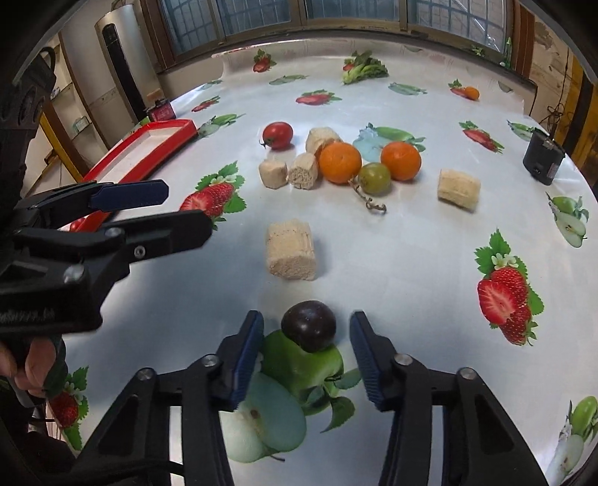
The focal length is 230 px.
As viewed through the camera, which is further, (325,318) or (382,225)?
(382,225)

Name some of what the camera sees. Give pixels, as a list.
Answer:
- windows (283, 14)

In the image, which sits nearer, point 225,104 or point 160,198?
point 160,198

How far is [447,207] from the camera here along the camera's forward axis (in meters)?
0.163

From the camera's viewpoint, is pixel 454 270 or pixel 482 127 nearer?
pixel 454 270

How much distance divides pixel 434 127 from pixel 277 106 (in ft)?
0.780

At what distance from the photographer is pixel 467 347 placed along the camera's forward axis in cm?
10.6

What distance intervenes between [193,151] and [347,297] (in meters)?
0.275

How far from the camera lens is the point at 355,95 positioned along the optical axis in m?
0.309

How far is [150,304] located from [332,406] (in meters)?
0.148

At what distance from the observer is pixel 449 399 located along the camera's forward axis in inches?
2.37

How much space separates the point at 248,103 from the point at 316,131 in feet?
0.822

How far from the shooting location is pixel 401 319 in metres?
0.123

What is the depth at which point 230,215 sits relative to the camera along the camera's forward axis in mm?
184

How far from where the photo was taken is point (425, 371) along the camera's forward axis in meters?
0.067

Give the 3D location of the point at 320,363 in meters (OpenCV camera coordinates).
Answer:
(0.008, 0.058, 0.116)

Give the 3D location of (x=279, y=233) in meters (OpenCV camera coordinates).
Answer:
(-0.015, -0.014, 0.134)

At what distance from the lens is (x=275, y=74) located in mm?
456
